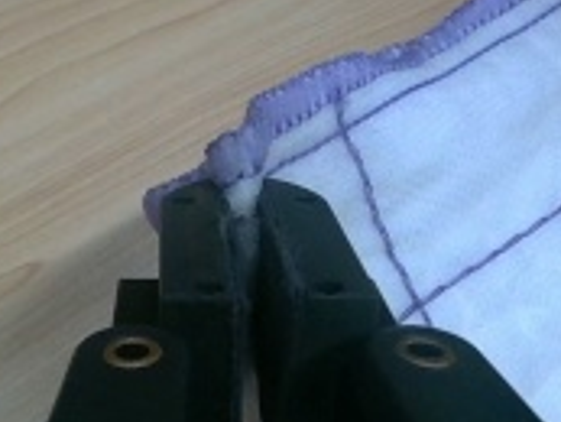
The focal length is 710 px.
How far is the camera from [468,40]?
0.14m

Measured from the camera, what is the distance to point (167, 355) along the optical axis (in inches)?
2.75

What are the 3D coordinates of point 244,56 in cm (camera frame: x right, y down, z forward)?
(-1.2, -4.9, 22.8)

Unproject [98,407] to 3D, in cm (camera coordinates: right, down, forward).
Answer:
(-1.7, 1.8, 6.2)

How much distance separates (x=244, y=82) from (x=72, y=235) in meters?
0.07

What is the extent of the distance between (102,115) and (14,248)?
5.1cm

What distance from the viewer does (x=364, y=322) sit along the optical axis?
0.255 ft

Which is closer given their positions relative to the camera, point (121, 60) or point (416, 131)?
point (416, 131)

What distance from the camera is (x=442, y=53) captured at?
0.13 meters

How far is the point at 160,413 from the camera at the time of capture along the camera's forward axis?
0.06 metres

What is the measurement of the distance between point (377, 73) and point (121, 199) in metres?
0.10

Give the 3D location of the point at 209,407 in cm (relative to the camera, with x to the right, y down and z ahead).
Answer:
(-0.8, 2.2, 7.8)

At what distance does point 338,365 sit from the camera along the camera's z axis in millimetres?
78

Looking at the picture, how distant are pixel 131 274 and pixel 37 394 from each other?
1.50 inches

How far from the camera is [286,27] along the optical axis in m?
0.24

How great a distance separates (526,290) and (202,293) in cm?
7.1

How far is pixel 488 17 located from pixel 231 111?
0.09 meters

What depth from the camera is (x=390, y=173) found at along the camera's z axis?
113 mm

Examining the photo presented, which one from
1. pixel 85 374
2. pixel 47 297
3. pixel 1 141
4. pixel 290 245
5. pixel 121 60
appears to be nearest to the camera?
pixel 85 374

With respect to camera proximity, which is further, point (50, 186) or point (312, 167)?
point (50, 186)

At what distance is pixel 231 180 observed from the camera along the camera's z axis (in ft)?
0.33

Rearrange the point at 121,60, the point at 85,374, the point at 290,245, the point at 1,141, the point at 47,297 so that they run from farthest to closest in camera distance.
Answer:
the point at 121,60 → the point at 1,141 → the point at 47,297 → the point at 290,245 → the point at 85,374

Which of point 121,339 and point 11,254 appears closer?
point 121,339
